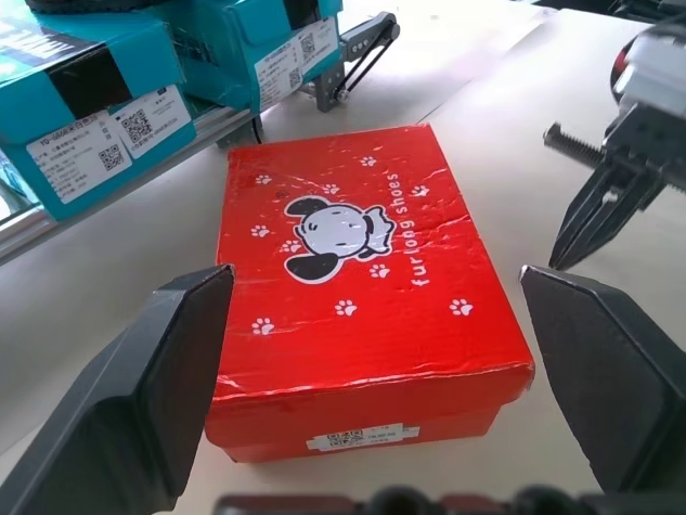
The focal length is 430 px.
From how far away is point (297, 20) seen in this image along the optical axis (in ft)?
1.162

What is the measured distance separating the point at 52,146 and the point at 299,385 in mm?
222

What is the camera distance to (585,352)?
0.078 metres

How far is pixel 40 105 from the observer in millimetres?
254

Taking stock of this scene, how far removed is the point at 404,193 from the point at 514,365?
0.129m

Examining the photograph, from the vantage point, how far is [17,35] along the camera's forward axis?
288 millimetres

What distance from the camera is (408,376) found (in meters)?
0.191

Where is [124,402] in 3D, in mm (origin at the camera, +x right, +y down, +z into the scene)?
(-32, 21, 61)

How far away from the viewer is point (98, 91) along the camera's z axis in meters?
0.275

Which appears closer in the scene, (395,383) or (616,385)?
(616,385)

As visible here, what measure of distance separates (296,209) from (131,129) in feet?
0.465

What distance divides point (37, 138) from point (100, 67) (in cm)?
6.0

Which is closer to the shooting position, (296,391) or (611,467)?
(611,467)

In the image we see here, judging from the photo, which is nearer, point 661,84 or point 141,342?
point 141,342

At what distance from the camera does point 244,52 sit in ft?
1.068

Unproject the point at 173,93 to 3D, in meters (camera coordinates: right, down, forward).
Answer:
(-0.127, -0.124, 0.320)

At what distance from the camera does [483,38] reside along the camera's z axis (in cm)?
58.7

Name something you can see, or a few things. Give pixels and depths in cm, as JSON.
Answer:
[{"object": "lid", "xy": [365, 280], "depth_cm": 23.0}]
